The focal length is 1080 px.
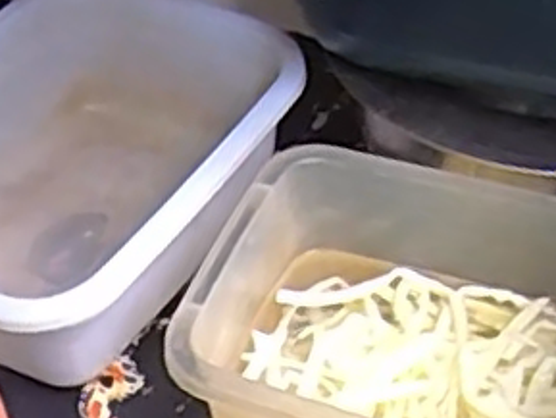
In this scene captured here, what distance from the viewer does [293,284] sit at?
668 millimetres

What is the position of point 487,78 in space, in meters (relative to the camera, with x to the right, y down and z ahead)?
(0.116, -0.072, 0.609)

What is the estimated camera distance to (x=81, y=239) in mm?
820

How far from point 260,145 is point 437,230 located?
0.595 feet

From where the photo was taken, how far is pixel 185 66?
820mm

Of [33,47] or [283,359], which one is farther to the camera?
[33,47]

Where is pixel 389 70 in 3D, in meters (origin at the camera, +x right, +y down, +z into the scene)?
(0.066, -0.081, 0.649)

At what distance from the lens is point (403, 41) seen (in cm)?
61.5

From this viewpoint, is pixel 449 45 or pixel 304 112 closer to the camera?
pixel 449 45

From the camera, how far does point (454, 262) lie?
2.064ft

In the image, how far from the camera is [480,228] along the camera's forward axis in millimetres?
603

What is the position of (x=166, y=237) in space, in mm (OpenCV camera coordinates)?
(-75, 19, 724)

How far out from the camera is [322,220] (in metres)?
0.645

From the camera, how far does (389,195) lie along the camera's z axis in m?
0.613

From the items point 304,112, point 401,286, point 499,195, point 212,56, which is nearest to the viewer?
point 499,195

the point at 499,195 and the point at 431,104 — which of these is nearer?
the point at 499,195

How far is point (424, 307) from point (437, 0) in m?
0.174

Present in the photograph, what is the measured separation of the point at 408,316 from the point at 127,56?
345 mm

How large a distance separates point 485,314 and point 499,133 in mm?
105

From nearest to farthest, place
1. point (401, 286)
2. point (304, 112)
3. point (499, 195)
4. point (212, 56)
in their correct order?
point (499, 195)
point (401, 286)
point (212, 56)
point (304, 112)

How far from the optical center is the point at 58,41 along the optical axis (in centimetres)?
88.4

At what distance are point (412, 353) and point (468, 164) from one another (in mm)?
111

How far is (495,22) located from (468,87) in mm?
58
